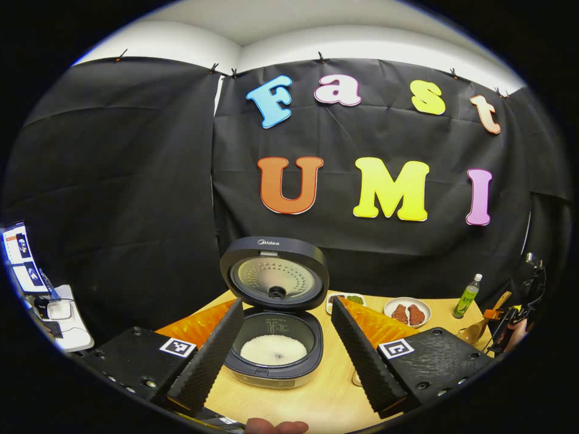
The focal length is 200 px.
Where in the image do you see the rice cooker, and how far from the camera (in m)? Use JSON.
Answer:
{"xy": [274, 349], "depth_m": 0.360}

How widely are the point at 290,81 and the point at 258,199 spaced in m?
0.74

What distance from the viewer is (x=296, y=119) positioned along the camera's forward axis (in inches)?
32.28

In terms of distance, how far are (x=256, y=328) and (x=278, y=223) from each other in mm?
594

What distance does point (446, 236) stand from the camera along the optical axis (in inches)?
25.16

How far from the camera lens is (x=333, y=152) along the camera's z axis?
785 millimetres

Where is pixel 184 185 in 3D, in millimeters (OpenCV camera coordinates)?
(-514, -174, 836)

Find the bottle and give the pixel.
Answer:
(465, 296)

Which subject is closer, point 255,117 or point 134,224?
point 134,224

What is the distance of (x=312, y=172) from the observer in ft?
2.75

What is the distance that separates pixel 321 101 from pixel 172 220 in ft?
3.11

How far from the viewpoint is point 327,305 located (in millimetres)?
618

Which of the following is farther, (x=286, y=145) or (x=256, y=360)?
(x=286, y=145)

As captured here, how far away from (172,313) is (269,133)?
46.96 inches

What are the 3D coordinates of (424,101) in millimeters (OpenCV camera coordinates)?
(611, -606, 557)

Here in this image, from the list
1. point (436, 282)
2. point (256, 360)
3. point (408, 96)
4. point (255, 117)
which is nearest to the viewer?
point (256, 360)

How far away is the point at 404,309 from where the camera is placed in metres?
0.51

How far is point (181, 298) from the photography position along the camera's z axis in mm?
831

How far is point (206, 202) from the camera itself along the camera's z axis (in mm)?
954
